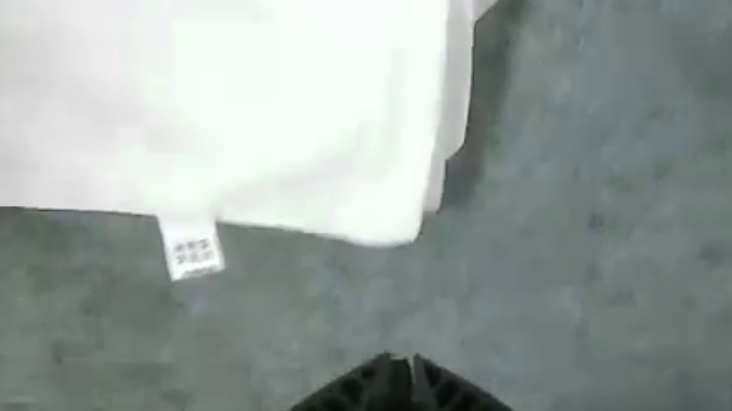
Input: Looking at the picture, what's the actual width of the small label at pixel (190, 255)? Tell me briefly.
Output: The small label at pixel (190, 255): about 17 mm.
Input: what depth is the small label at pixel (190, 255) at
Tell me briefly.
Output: 225 mm from the camera.
